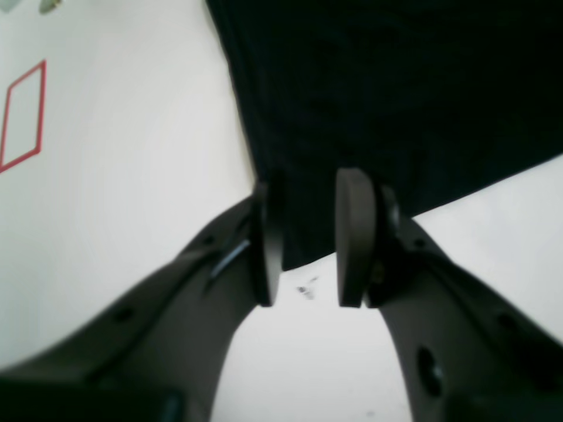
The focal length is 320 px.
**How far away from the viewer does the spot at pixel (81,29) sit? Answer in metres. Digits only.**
0.479

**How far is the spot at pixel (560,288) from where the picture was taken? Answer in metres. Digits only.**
0.178

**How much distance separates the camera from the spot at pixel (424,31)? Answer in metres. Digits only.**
0.261

